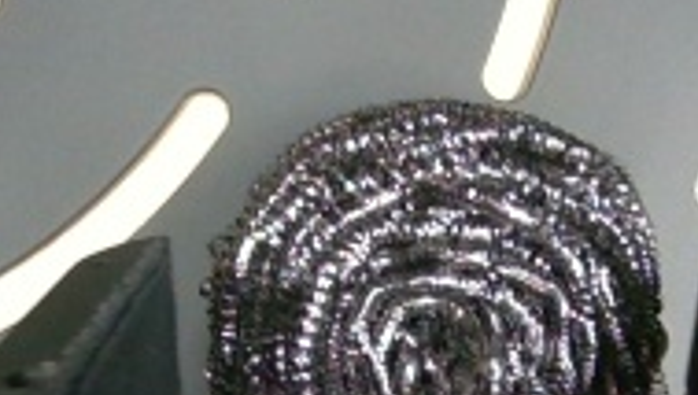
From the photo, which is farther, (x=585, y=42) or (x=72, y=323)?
(x=585, y=42)

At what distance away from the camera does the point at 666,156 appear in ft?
0.438

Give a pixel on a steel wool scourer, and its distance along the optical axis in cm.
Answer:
(433, 352), 9.6 cm

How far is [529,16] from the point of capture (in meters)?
0.134

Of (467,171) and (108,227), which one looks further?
(108,227)

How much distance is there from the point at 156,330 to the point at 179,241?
0.040 metres

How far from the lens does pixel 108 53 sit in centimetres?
13.2

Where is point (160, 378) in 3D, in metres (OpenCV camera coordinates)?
(-0.022, 0.021, 0.094)

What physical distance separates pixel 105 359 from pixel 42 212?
0.203ft

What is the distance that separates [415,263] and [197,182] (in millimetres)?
49

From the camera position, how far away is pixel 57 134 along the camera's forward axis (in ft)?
0.431

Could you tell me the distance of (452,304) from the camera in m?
0.096

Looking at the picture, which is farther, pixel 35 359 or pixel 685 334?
pixel 685 334

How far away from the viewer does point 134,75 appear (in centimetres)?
13.2

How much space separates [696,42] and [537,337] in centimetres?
6.7

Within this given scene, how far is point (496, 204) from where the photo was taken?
9.7cm

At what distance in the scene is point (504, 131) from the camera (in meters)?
0.099

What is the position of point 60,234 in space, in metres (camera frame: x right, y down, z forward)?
(-0.047, 0.006, 0.131)
